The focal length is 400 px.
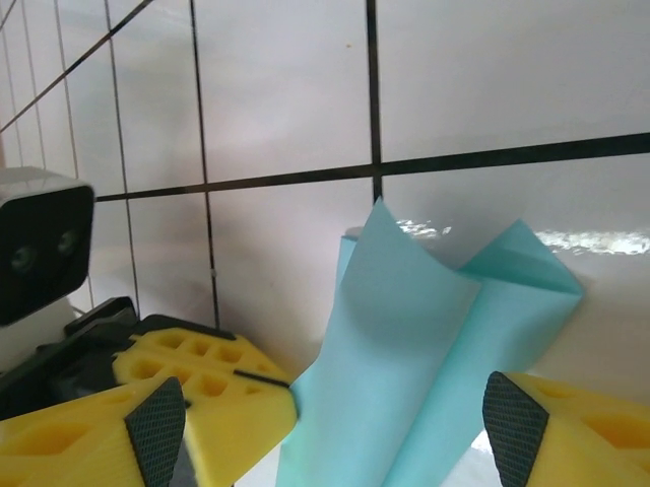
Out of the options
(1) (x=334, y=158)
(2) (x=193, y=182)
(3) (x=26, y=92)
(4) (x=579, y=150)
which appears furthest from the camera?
(3) (x=26, y=92)

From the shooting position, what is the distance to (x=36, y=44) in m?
0.36

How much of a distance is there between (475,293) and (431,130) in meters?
0.04

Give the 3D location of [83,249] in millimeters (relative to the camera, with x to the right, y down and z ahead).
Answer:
(-90, 0, 149)

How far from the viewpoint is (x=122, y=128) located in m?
0.25

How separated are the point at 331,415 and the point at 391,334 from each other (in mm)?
40

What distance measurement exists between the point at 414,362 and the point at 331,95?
0.09 m

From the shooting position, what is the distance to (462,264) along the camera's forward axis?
0.11 metres

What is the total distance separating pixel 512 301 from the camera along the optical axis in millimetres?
98

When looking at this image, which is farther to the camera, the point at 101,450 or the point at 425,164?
the point at 425,164

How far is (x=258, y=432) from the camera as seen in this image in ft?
0.44

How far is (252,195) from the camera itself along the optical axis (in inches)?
6.57

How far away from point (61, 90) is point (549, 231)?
378 mm

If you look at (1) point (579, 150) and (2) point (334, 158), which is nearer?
(1) point (579, 150)

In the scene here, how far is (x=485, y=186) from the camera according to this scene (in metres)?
0.10

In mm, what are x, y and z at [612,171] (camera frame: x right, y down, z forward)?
(60, -16, 82)

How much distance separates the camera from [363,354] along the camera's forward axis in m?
0.12

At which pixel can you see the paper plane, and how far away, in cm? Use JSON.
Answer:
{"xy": [427, 335], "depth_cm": 11.2}
